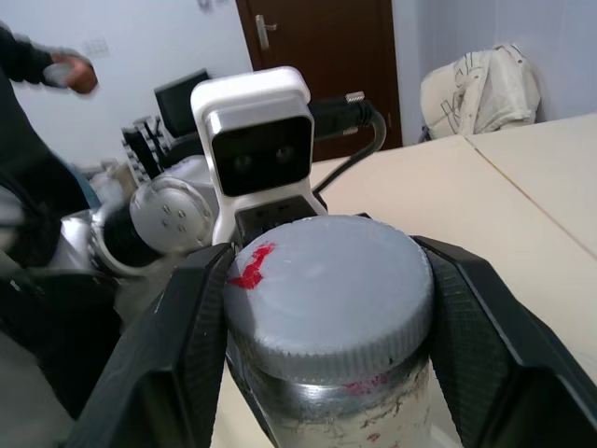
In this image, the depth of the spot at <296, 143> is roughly 0.154m.
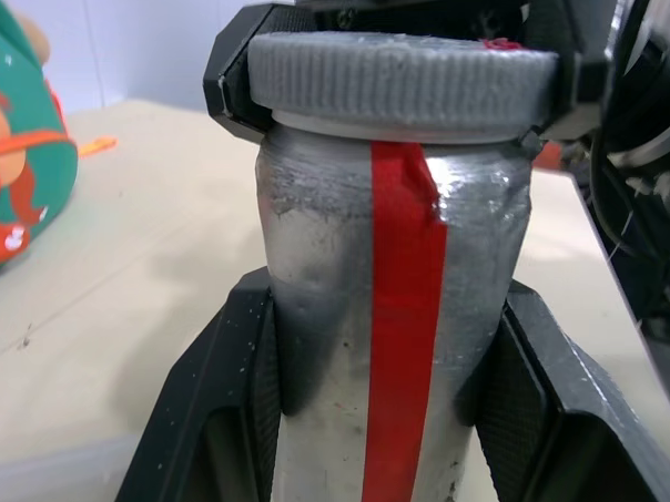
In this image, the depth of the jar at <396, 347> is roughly 0.065m.
